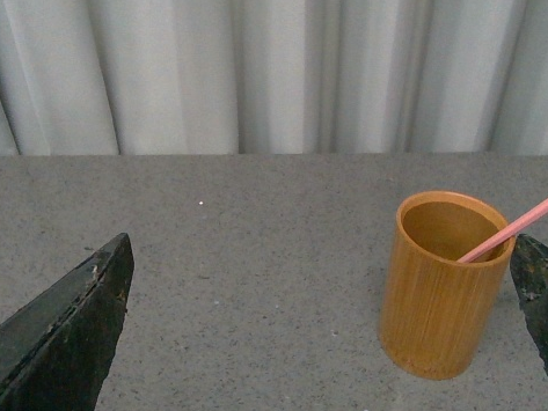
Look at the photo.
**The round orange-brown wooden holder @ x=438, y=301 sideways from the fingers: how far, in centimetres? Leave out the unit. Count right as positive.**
10.8

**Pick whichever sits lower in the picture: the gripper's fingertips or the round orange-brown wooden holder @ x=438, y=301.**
the round orange-brown wooden holder @ x=438, y=301

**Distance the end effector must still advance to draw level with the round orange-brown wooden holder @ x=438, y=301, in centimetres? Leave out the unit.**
15.0

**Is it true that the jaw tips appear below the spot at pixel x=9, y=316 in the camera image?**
no

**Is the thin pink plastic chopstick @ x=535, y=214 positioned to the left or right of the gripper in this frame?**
right

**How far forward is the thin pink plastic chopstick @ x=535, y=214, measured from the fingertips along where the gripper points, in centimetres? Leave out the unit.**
16.7

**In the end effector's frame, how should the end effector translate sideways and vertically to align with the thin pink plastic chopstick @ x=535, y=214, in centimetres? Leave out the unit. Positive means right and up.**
[16.7, -12.7]

